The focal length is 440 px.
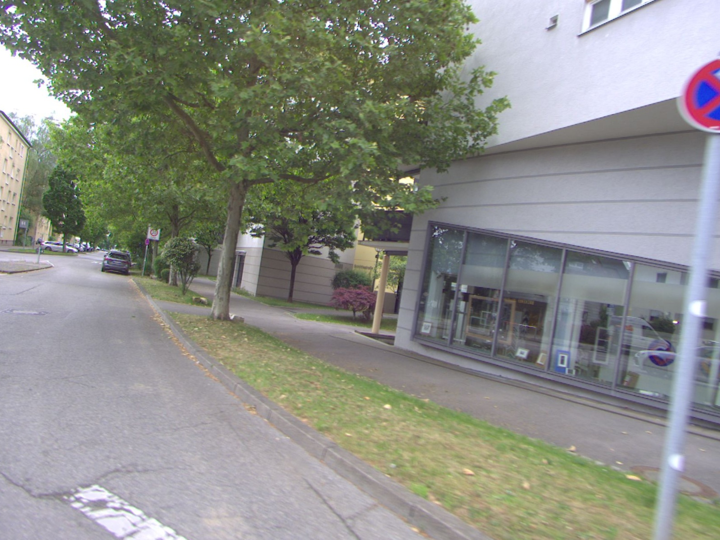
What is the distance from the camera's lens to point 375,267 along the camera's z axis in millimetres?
23038

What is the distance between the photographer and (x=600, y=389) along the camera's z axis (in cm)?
896

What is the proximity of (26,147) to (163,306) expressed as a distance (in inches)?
2254

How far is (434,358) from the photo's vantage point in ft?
40.3

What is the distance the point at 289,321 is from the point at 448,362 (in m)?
6.98

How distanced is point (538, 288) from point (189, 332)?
756 centimetres

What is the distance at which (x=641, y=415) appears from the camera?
27.9ft

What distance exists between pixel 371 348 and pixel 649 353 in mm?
6817

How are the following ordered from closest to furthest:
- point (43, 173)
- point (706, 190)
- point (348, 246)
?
point (706, 190), point (348, 246), point (43, 173)

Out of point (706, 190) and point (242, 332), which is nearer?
point (706, 190)

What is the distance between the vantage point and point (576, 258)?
9.91 meters

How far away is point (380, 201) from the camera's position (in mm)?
9156

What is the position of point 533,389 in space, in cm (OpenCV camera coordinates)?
(365, 243, 958)

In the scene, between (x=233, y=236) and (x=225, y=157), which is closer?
(x=225, y=157)

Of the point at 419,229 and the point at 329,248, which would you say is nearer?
the point at 419,229

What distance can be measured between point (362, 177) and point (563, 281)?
537cm

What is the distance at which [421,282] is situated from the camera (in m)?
12.6

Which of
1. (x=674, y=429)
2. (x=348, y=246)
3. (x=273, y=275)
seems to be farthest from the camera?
(x=273, y=275)

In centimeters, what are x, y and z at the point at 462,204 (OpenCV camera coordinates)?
(278, -169, 1233)

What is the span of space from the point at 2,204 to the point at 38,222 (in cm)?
2596

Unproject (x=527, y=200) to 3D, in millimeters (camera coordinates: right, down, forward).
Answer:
(3978, -1581, 10910)

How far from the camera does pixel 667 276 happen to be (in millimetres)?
8808

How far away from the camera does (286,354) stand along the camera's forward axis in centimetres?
830
